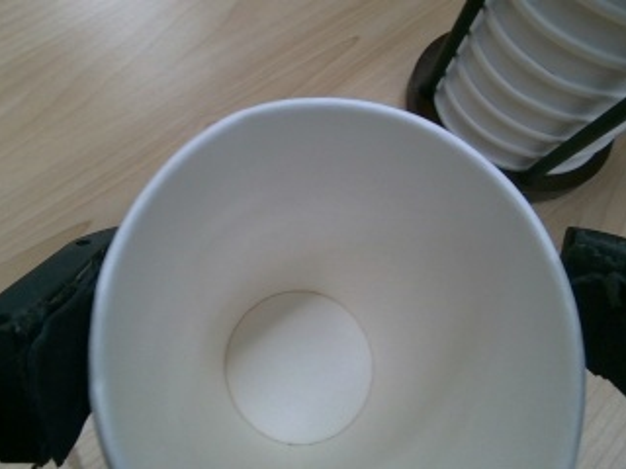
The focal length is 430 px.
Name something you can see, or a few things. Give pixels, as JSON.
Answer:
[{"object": "cup", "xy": [308, 294]}]

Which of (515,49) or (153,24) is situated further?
(153,24)

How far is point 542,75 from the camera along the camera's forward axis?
153 mm

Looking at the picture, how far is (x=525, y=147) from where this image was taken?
0.186 m

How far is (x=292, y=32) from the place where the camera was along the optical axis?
0.242 m

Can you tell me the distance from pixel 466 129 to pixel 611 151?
0.310ft

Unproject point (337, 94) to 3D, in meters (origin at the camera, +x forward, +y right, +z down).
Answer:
(0.228, 0.013, -0.075)

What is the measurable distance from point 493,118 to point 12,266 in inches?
8.49

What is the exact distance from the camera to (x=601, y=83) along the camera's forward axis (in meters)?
0.146

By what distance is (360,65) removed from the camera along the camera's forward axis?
237 millimetres

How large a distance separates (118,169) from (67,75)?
0.065 metres

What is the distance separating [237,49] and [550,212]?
0.185 m

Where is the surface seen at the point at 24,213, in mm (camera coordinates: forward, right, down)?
(187, -130, -9)

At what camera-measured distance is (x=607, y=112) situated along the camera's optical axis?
0.490ft

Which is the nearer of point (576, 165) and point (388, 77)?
point (576, 165)

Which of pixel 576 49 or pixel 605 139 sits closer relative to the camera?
pixel 576 49

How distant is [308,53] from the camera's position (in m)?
0.237

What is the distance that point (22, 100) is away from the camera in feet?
0.685
